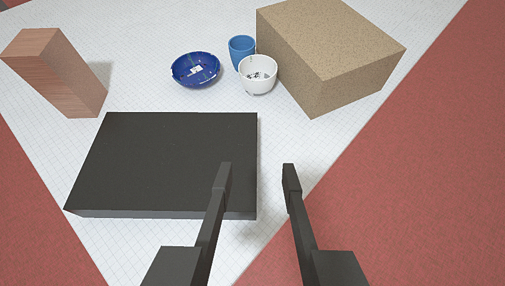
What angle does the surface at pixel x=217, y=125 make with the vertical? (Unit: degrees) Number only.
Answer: 90
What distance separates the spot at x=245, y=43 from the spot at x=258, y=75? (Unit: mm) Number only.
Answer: 68
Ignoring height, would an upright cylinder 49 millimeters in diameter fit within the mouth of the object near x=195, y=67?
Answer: yes
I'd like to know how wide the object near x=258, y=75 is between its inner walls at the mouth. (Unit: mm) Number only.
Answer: 65
